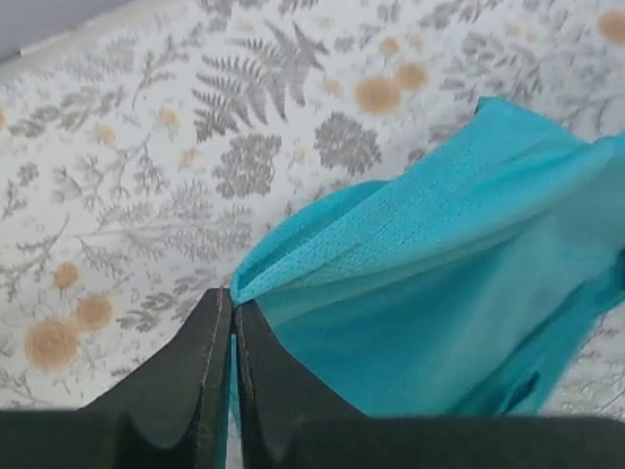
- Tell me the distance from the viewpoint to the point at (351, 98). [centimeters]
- 57.6 centimeters
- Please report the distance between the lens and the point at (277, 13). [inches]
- 23.5 inches
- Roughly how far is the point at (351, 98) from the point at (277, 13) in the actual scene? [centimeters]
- 11.5 centimeters
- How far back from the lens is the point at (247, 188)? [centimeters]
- 53.1 centimeters
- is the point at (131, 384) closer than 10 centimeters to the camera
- Yes
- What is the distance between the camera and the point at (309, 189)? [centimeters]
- 53.7 centimeters
